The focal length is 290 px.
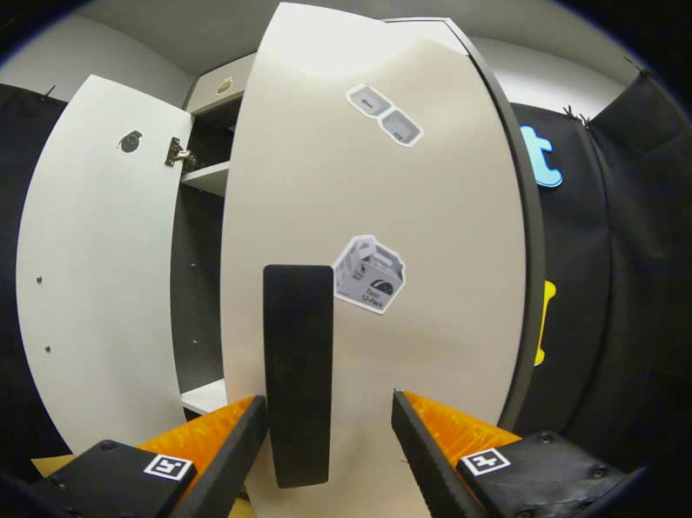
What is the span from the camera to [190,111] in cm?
41.9

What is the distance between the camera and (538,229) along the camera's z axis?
0.717 ft

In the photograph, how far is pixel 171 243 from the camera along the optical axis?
1.304 feet

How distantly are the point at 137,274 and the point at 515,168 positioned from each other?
0.512 metres

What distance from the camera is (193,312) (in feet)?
1.458

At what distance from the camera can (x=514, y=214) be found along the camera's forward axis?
0.224 metres

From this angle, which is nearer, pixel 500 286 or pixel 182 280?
pixel 500 286

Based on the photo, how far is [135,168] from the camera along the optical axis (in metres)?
0.317

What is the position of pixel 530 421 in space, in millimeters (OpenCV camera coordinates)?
(681, 632, 645)

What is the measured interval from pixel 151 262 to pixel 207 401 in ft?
0.950

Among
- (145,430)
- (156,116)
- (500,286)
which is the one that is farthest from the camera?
(156,116)

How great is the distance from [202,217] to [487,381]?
0.541m

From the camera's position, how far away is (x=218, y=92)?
15.81 inches

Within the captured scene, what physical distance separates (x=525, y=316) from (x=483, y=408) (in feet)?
0.355

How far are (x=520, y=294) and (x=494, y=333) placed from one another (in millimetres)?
48

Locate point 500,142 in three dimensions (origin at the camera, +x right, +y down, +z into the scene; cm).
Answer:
(16.4, -13.9, 23.1)

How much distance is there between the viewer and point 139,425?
0.865ft

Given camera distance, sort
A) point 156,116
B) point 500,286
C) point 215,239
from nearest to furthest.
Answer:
point 500,286, point 156,116, point 215,239

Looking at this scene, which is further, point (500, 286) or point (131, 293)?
point (131, 293)

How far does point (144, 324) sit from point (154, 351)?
5.4cm

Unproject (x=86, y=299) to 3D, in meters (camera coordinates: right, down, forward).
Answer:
(-0.340, 0.055, 0.239)

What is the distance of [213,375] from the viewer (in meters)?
0.474

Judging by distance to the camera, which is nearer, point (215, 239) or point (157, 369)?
point (157, 369)
